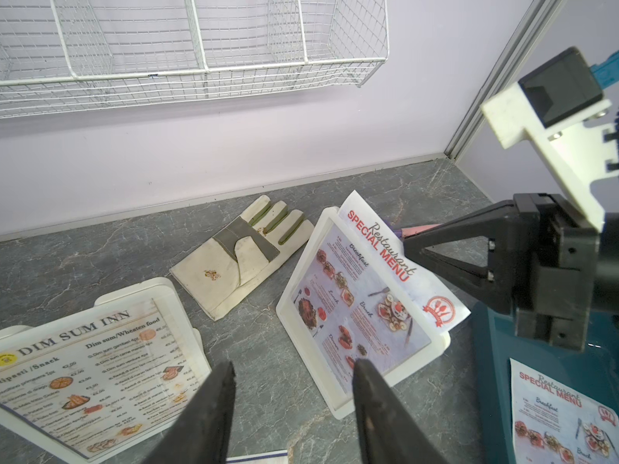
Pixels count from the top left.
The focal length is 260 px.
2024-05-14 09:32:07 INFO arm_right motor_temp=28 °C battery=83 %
In terms of distance from the camera, does the DIM SUM INN menu at (74, 373) exceed the spot at pixel (93, 39)? Write 1 for yes and 0 for no.
0
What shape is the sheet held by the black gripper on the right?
Rectangular
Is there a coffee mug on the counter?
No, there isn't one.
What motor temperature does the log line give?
28 °C
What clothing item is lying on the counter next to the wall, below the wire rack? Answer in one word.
Glove
